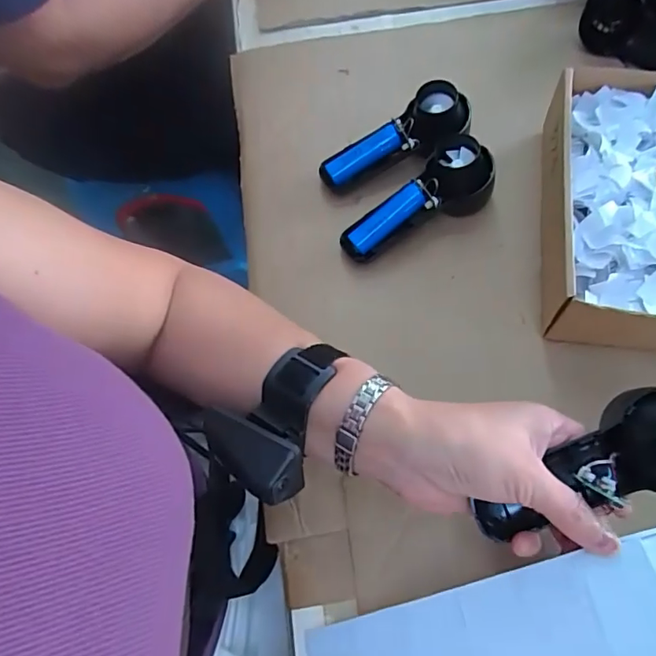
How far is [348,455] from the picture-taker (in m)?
0.301

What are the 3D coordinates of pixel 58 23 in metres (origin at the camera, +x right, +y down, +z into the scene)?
(-0.274, -0.318, 0.560)

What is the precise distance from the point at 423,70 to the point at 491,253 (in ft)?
0.798

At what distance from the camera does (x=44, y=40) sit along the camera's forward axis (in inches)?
22.30

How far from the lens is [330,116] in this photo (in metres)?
0.536

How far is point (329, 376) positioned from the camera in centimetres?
31.1

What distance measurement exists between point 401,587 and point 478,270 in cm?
26.1

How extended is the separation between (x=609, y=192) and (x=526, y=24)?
0.291 m

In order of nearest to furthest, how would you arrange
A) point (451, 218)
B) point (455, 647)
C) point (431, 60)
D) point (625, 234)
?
point (455, 647) → point (625, 234) → point (451, 218) → point (431, 60)

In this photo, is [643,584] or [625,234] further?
[625,234]

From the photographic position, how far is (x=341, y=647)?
1.086ft

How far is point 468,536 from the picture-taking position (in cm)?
34.5

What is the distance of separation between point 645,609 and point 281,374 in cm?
23.6

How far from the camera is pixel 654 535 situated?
26.6cm

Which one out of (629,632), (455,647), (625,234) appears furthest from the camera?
(625,234)

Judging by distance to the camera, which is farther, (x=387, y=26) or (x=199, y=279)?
(x=387, y=26)

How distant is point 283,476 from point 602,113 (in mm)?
401

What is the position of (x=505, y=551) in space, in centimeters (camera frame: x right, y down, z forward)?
(12.1, 14.9, 33.4)

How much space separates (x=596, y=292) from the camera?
354mm

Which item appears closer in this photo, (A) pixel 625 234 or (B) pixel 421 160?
(A) pixel 625 234

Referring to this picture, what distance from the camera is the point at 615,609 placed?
0.863 ft

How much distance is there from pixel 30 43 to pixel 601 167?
0.581 meters

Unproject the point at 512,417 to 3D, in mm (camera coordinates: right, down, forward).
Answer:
(109, 51, 287)
